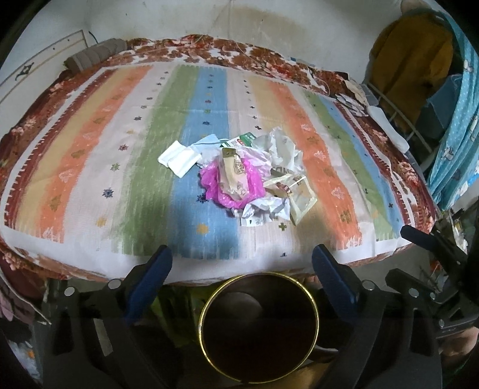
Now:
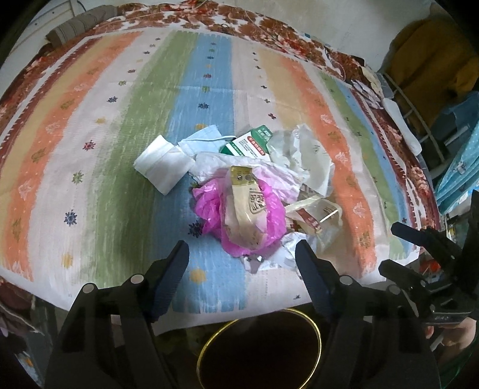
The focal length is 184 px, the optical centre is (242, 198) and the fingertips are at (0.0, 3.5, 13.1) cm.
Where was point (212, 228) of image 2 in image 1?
[212, 192]
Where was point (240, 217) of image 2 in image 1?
[229, 175]
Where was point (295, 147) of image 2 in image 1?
[272, 143]
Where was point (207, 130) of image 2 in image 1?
[209, 137]
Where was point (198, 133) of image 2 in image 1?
[203, 139]
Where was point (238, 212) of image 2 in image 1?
[227, 173]
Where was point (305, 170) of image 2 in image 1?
[279, 157]
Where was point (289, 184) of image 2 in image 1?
[263, 161]
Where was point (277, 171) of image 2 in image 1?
[254, 152]
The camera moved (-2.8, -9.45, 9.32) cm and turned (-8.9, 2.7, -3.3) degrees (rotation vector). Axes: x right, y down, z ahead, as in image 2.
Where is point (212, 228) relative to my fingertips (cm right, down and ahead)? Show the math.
Same point in image 1: (212, 192)
Lens distortion: small
Without the rotation = (212, 192) rotated by (8.9, -2.7, 3.3) degrees = (204, 161)
Disparity in y = 161 - 228 = -67 px
Pixels from centre = 161 - 198 = -37 px
Depth = (focal length · move down - pixels from centre · move ahead) / disparity = (184 · (-9.45) - (-37) · 9.32) / (-67) = (-1738.8 - (-344.84)) / (-67) = -1393.96 / (-67) = 20.8 cm
Right of the camera ≈ -3.4 cm
Down from the camera ≈ 3.6 cm
Offset = (right, down, depth) - fingertips = (-3.4, 3.6, 20.8) - (0.0, 3.5, 13.1) = (-3.4, 0.1, 7.7) cm
Between the fingers? no
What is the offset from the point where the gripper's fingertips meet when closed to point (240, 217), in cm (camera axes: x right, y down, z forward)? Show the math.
Same point in image 1: (229, 175)
Lens distortion: small
Without the rotation = (229, 175) rotated by (8.9, -2.7, 3.3) degrees = (222, 144)
Disparity in y = 144 - 217 = -73 px
Pixels from centre = 144 - 198 = -54 px
Depth = (focal length · move down - pixels from centre · move ahead) / disparity = (184 · (-9.45) - (-54) · 9.32) / (-73) = (-1738.8 - (-503.28)) / (-73) = -1235.52 / (-73) = 16.9 cm
Right of the camera = (x - centre x) · depth / focal length = (240 - 242) · 16.9 / 184 = -0.2 cm
Down from the camera = (y - centre y) · depth / focal length = (217 - 198) · 16.9 / 184 = 1.7 cm
Offset = (right, down, depth) - fingertips = (-0.2, 1.7, 16.9) - (0.0, 3.5, 13.1) = (-0.2, -1.8, 3.8) cm
Between the fingers? no
